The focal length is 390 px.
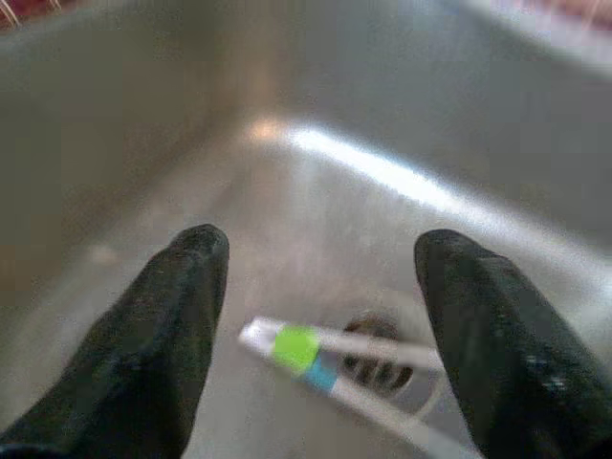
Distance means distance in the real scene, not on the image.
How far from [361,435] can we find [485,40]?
241 mm

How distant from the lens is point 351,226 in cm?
30.4

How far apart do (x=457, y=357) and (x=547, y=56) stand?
0.202 m

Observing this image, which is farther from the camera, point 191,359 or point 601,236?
point 601,236

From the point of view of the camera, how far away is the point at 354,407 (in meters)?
0.234

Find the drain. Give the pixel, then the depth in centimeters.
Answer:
(382, 376), 24.3 centimeters

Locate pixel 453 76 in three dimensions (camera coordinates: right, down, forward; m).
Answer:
(0.093, -0.091, 0.238)

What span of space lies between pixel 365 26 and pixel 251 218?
0.157 meters

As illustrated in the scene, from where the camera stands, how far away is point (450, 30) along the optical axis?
22.3cm

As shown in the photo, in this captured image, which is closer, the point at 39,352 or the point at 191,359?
the point at 191,359

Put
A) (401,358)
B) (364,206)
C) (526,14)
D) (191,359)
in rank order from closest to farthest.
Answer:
(191,359)
(526,14)
(401,358)
(364,206)

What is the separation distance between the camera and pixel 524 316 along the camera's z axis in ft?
0.201

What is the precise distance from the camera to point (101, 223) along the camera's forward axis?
0.779 feet

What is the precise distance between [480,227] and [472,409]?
250mm

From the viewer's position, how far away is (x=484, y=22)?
0.693ft

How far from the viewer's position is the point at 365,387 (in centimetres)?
23.9

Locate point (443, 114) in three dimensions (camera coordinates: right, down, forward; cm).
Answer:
(9.4, -7.4, 25.9)

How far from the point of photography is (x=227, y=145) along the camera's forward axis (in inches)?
11.97
